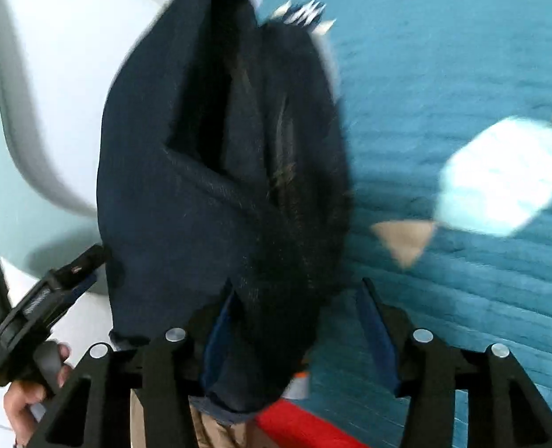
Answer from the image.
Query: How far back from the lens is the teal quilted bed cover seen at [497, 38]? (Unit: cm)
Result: Its depth is about 11 cm.
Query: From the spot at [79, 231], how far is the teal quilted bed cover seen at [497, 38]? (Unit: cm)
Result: It comes to 45 cm.
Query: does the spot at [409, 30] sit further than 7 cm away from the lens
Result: Yes
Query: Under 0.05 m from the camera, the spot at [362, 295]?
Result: No
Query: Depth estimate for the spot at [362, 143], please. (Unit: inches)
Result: Roughly 7 in.
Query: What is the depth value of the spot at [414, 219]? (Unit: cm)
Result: 13 cm.
